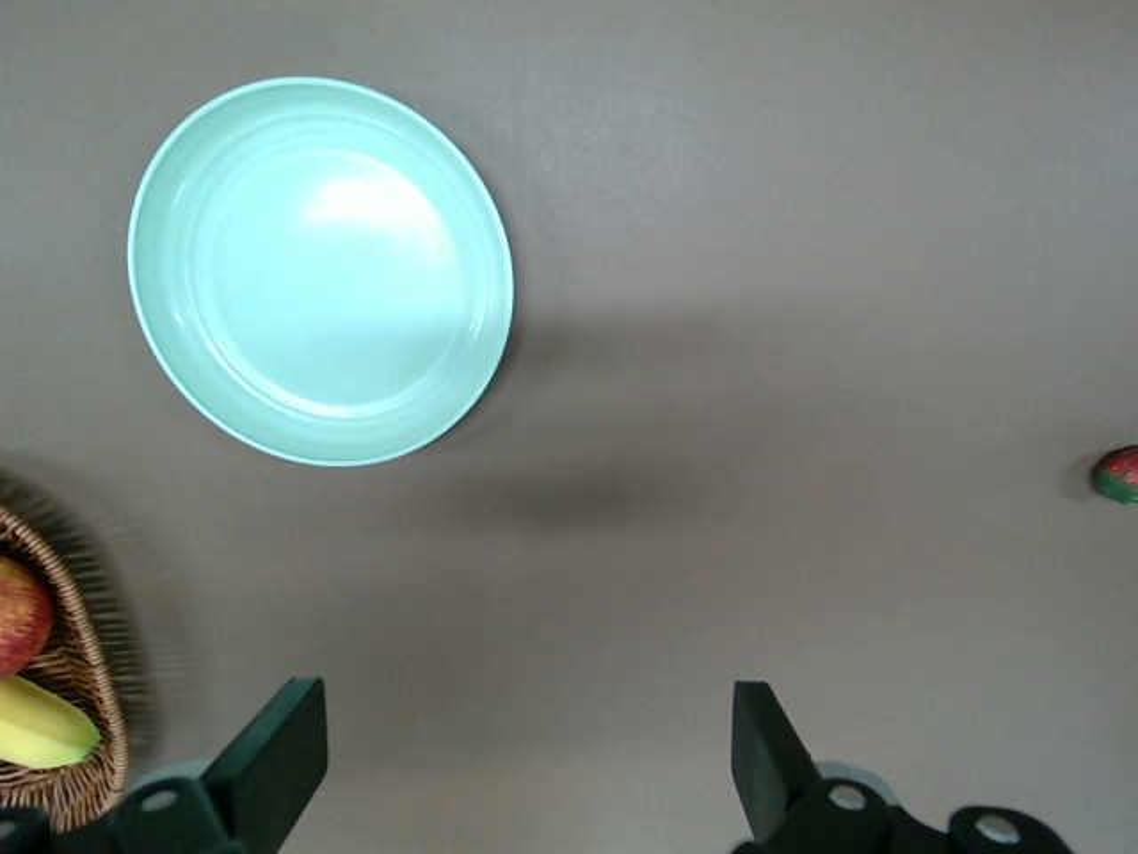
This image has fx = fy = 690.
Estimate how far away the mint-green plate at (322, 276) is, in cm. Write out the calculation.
Physical size ~ 19.9 cm
Edges: (177, 128), (464, 415)
Size in the image = sqrt((464 - 177)**2 + (415 - 128)**2) = 406 px
Depth = focal length * physical size / size in the image = 690 * 19.9 / 406 = 33.8 cm
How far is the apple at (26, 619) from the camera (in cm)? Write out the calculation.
Physical size ~ 5.4 cm
Edges: (26, 568), (26, 666)
Size in the image = 666 - 568 = 98 px
Depth = focal length * physical size / size in the image = 690 * 5.4 / 98 = 38.0 cm
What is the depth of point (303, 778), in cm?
13.8
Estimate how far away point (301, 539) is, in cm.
42.0
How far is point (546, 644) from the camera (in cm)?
44.5
